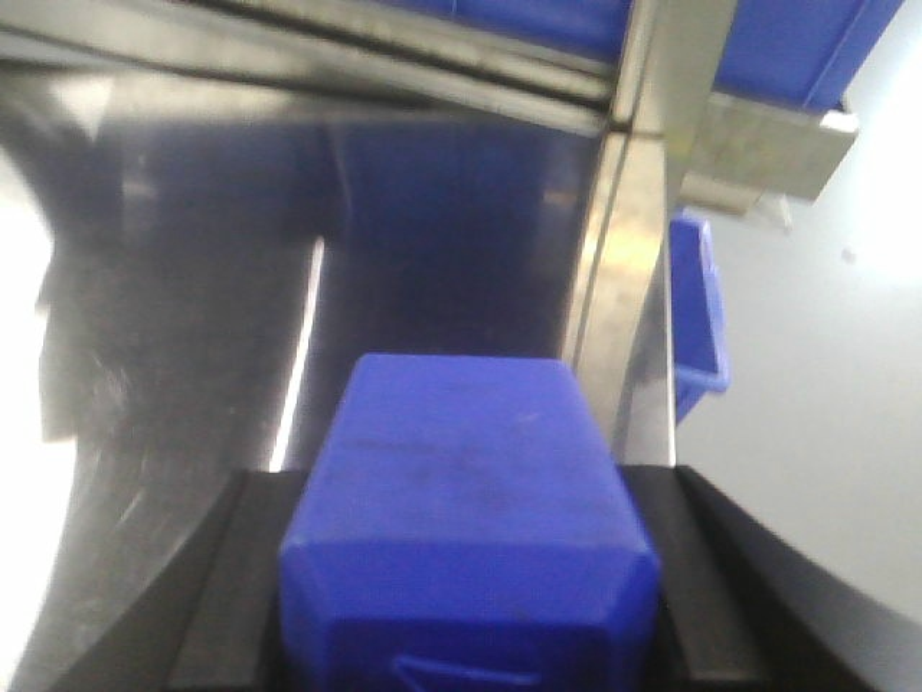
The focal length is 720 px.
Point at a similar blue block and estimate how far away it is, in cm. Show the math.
Pixel: (466, 548)
Endpoints: (291, 523), (640, 523)
Apparent size = 640 - 291 = 349 px
Actual size ~ 3.7 cm
Depth = focal length * actual size / apparent size = 720 * 3.7 / 349 = 7.6 cm
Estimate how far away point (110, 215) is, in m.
0.437
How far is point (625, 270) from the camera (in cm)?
42.6
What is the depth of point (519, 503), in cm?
8.1
